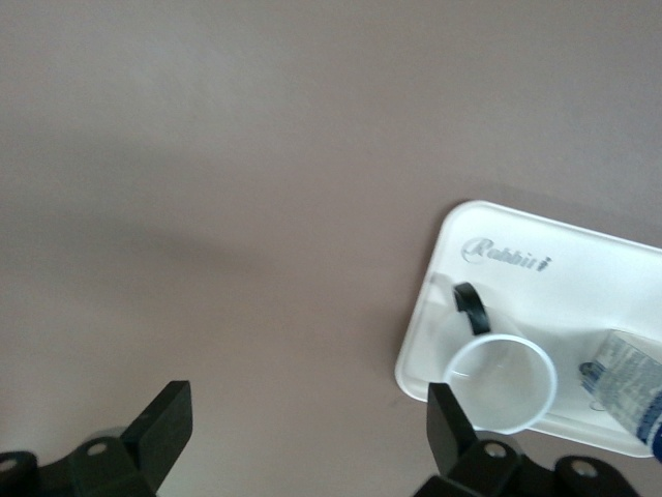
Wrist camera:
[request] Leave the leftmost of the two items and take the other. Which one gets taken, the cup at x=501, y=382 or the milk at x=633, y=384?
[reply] the milk
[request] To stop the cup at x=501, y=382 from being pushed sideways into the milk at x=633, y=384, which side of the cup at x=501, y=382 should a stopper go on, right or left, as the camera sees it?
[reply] right
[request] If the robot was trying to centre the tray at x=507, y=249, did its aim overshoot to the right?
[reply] no
